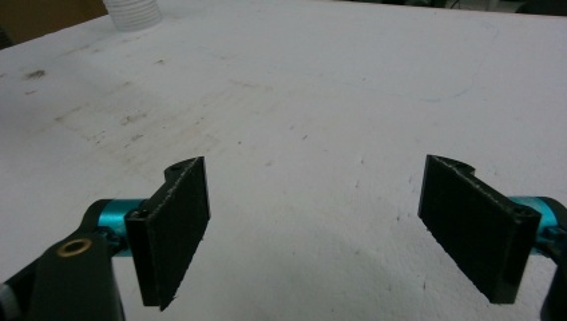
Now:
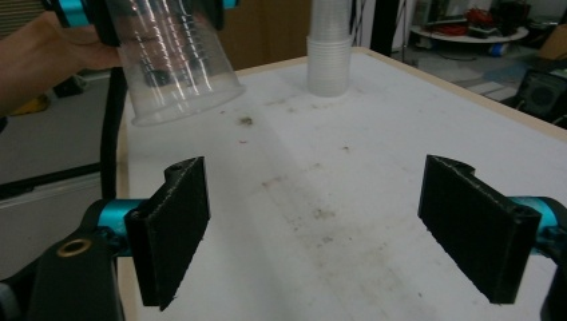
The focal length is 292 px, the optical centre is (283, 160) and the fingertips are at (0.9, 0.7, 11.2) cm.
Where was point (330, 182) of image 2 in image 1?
[142, 92]
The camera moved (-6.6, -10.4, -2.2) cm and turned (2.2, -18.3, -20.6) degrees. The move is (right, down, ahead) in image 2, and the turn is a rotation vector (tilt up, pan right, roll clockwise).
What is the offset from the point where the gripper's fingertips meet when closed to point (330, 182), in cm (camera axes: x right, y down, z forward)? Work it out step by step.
In image 1: (142, 92)
Lens distortion: small
With the camera's turn undone = (142, 92) rotated by (-2.2, 18.3, 20.6) degrees = (271, 83)
Shift in y = 83 - 182 = -99 px
Pixels from centre = 83 - 160 = -77 px
Depth = (focal length · move down - pixels from centre · move ahead) / shift = (292 · (-10.4) - (-77) · (-2.2)) / (-99) = (-3036.8 - 169.4) / (-99) = -3206.2 / (-99) = 32.4 cm
Right of the camera = (x - centre x) · depth / focal length = (330 - 283) · 32.4 / 292 = 5.2 cm
Down from the camera = (y - centre y) · depth / focal length = (182 - 160) · 32.4 / 292 = 2.4 cm
Offset = (right, down, depth) - fingertips = (5.2, 2.4, 32.4) - (0.9, 0.7, 11.2) = (4.3, 1.7, 21.2) cm
Between the fingers? no
